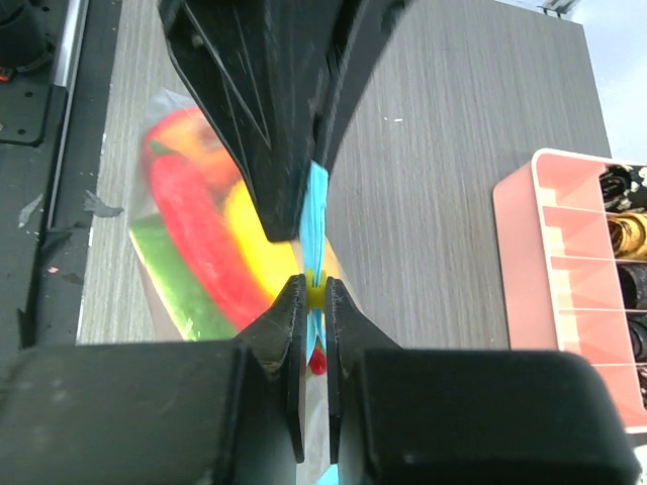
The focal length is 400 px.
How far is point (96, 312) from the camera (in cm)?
35.6
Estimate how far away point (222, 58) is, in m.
0.114
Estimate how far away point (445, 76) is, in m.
0.549
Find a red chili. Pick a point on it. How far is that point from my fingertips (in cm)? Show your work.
Where the fingertips would meet: pixel (317, 290), depth ≈ 14.9 cm
Red chili: pixel (196, 226), depth ≈ 24.2 cm
Forward = object depth - fingertip depth = 24.2 - 14.9 = 9.3 cm
Right of the fingertips ≈ -7.6 cm
Down from the fingertips ≈ -2.7 cm
Straight-line distance = sqrt(forward^2 + right^2 + down^2) = sqrt(9.3^2 + (-7.6)^2 + (-2.7)^2) = 12.3 cm
